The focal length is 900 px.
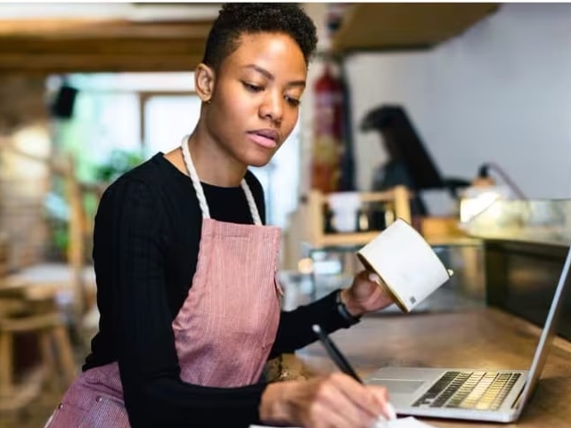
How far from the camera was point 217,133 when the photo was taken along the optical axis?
3.96ft

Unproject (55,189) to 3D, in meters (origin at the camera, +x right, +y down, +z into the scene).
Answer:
(-2.49, -0.27, 9.71)

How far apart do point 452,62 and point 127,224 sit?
302 cm

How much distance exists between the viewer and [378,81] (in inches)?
156

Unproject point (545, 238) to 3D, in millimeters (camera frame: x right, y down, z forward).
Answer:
(516, 48, 1778)

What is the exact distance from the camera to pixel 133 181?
1.14 m

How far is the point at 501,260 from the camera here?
204 cm

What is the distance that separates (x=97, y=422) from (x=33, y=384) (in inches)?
178

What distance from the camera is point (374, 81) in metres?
3.97

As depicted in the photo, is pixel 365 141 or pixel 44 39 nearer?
pixel 365 141

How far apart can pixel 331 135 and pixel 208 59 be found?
2.71m

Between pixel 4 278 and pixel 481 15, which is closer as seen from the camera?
pixel 481 15

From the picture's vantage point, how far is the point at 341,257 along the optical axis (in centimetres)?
206

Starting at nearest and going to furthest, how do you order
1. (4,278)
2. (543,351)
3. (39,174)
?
1. (543,351)
2. (4,278)
3. (39,174)

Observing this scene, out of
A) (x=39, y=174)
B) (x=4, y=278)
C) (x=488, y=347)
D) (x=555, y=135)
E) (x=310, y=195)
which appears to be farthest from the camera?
(x=39, y=174)

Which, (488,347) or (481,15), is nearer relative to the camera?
(488,347)

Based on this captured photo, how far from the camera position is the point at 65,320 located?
656 centimetres

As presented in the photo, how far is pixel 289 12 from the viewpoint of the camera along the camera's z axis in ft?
4.06

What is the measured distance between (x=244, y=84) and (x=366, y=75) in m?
2.88

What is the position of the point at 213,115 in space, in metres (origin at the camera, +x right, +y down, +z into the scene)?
(-0.10, -0.13, 1.20)

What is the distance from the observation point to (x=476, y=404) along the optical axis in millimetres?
1099

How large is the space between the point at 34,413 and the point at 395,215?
9.49ft

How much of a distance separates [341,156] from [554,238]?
2234mm
